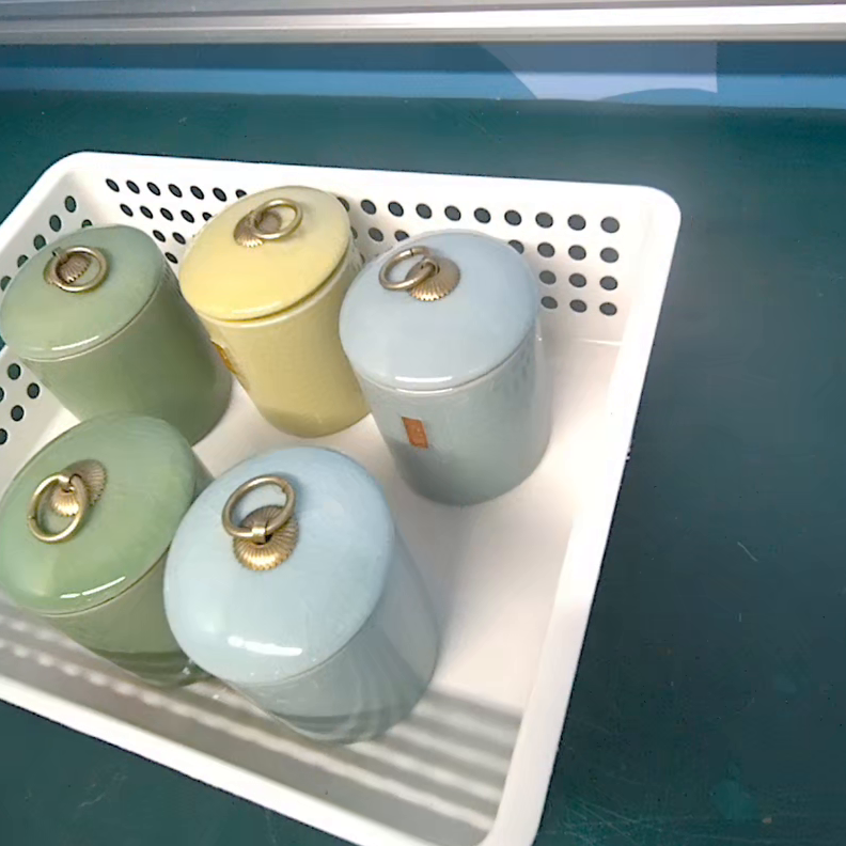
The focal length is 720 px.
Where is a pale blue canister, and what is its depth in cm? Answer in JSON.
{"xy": [438, 307], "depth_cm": 27.9}
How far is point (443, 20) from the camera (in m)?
0.437
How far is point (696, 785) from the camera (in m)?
0.265
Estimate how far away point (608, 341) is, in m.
0.366
